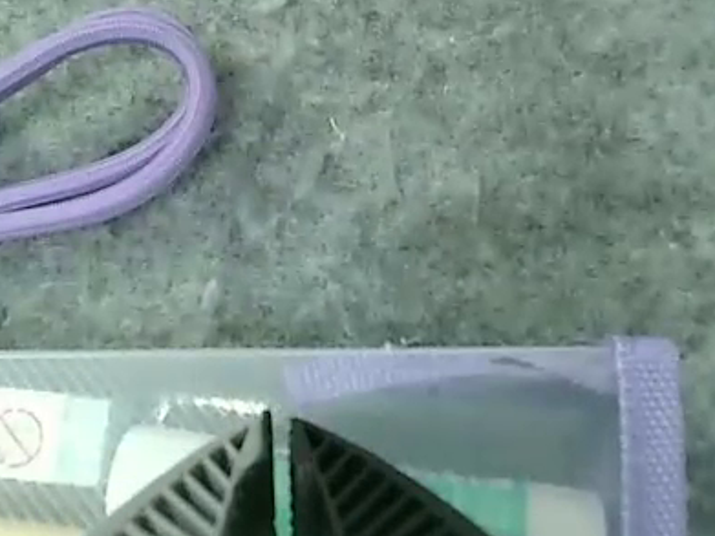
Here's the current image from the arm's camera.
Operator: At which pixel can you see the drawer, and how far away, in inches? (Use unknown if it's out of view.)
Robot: unknown
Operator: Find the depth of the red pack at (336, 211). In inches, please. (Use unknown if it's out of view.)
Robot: unknown
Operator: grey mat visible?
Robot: yes
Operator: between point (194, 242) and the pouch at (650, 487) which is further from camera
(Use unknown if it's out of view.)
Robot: point (194, 242)
